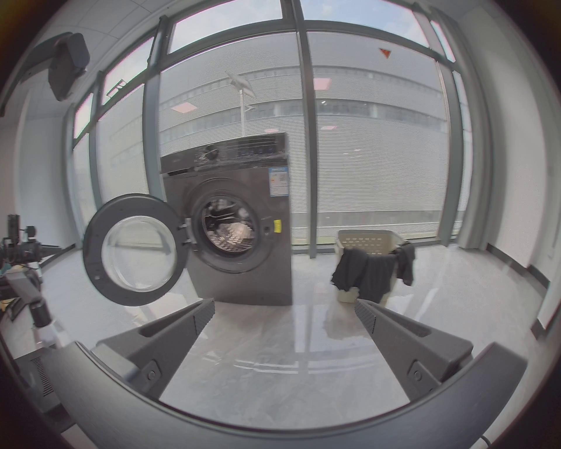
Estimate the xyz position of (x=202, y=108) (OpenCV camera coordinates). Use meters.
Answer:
(-0.675, -0.994, 1.014)

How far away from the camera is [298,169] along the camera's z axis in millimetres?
1131

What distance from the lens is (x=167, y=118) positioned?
1052mm

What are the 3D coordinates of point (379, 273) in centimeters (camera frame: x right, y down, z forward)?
(44.6, 22.2, 59.5)

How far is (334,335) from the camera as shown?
57.3 cm

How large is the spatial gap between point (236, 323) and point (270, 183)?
689 millimetres

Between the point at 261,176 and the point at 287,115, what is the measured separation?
2.654 feet

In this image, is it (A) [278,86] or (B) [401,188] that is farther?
(B) [401,188]

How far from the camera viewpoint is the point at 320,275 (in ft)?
3.302

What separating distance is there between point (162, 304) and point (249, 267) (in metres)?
0.686

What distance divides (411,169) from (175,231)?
5.731 ft

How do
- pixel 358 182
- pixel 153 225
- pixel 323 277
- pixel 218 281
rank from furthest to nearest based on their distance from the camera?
1. pixel 358 182
2. pixel 323 277
3. pixel 218 281
4. pixel 153 225

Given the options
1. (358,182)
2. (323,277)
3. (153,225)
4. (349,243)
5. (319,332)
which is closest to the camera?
(153,225)

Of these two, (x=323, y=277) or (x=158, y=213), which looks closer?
(x=158, y=213)

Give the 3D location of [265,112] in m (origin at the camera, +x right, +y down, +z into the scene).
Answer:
(-0.119, -0.863, 1.007)

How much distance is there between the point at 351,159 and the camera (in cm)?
107.3

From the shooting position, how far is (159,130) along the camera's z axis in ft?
3.591

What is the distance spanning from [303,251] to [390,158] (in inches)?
42.92

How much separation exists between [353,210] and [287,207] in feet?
2.847

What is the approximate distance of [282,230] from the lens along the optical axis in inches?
24.09

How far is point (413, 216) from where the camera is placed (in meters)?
1.173

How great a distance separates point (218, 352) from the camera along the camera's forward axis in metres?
0.515

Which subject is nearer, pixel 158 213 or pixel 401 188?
pixel 158 213
